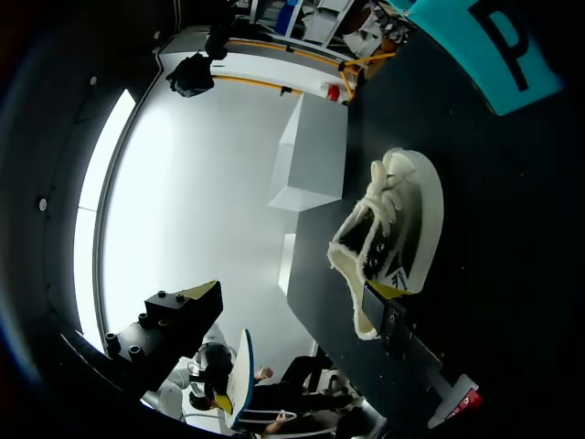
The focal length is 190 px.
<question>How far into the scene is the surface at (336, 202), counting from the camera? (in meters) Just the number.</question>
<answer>0.49</answer>
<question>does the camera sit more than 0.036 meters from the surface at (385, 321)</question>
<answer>Yep</answer>
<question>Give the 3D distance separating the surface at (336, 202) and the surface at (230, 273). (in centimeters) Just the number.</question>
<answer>136</answer>
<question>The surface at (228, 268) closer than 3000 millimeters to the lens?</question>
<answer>Yep</answer>
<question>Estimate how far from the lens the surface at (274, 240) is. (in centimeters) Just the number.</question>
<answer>168</answer>
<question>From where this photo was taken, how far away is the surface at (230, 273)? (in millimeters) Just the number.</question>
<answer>1566</answer>
